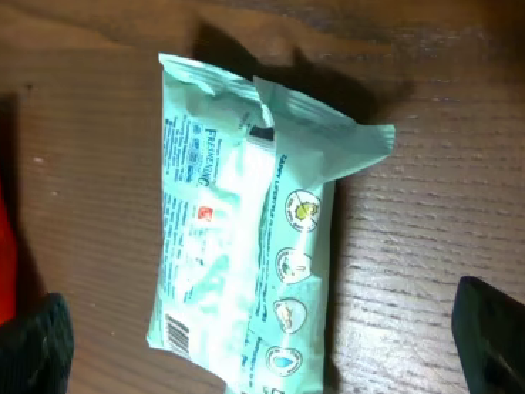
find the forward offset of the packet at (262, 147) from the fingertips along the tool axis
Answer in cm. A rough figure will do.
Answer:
6 cm
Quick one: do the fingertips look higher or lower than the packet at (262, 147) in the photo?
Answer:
lower
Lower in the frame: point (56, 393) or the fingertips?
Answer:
point (56, 393)
